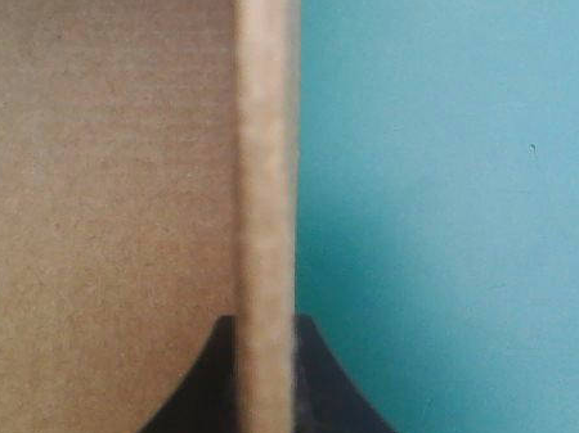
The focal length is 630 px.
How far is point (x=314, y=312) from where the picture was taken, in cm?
About 30.7 cm from the camera.
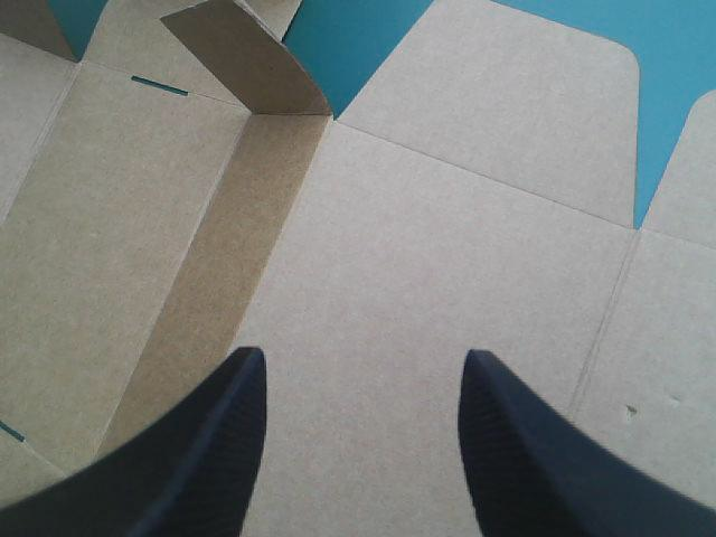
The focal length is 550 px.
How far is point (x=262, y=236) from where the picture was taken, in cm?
About 34.9 cm from the camera.
